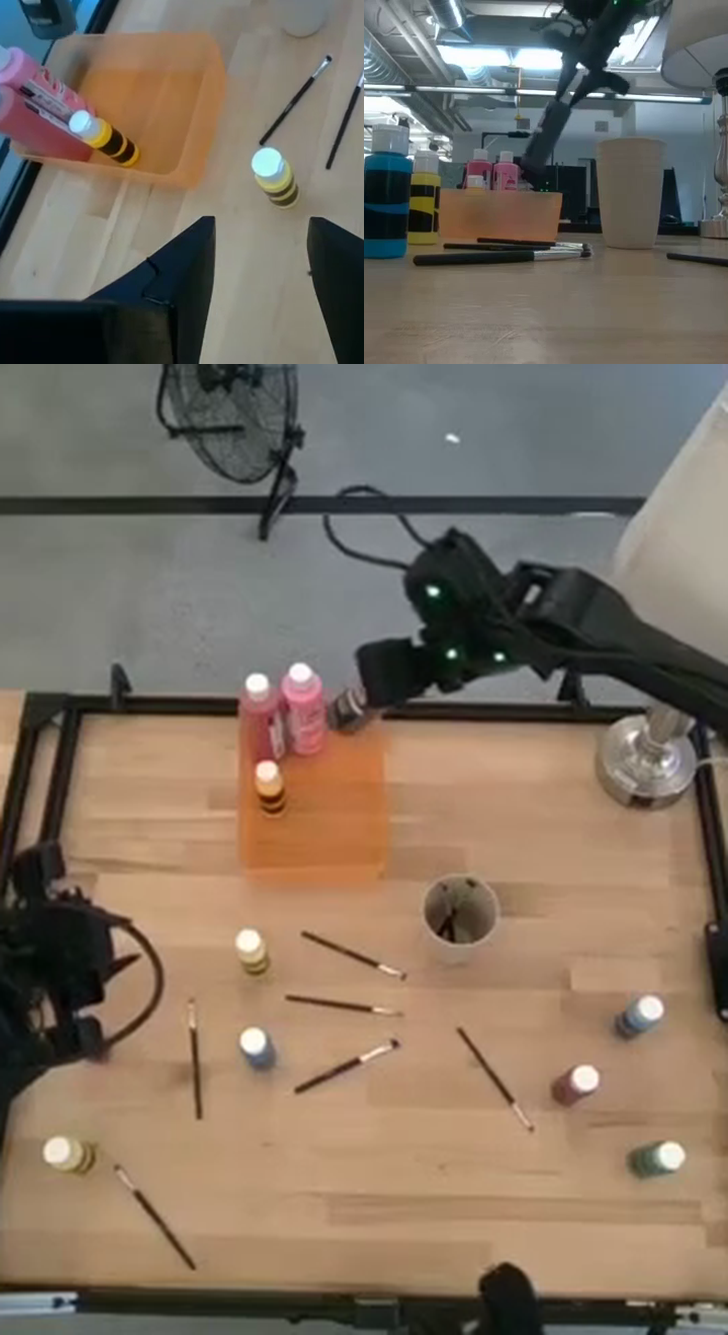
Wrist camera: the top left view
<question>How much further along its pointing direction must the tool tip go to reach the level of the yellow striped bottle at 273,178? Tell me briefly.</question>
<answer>Still 19.0 cm.</answer>
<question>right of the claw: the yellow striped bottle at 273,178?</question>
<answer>yep</answer>
